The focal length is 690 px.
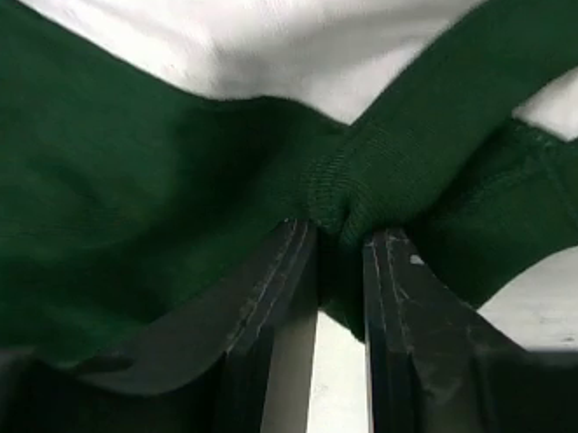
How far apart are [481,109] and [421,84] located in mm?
15

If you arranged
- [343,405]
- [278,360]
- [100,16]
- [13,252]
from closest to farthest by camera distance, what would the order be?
[278,360] < [100,16] < [13,252] < [343,405]

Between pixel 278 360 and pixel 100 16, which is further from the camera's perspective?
pixel 100 16

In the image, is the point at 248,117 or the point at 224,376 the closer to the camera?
the point at 224,376

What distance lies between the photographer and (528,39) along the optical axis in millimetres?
146

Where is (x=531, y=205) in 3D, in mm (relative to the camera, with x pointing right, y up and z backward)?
(60, 3, -164)

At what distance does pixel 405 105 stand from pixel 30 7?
0.08 m

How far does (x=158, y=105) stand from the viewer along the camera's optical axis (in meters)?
0.15

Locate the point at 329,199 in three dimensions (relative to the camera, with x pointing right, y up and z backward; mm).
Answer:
(10, 4, -161)

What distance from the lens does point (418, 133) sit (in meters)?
0.15

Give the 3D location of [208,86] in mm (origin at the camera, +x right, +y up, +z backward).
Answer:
(-17, 28, -147)

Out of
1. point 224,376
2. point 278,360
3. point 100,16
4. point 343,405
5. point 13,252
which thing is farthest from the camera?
point 343,405

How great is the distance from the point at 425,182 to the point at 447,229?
1.8cm

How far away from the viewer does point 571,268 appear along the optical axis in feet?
0.56

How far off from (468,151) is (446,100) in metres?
0.01

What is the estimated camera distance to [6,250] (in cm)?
16.6

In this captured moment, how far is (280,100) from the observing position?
15.6cm

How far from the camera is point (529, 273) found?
0.574 ft

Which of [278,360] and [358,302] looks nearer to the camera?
[278,360]

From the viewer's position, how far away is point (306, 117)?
0.16 meters

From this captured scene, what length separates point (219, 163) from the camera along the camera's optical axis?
157 mm

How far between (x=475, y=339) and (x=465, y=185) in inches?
3.61

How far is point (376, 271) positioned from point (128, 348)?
43 mm
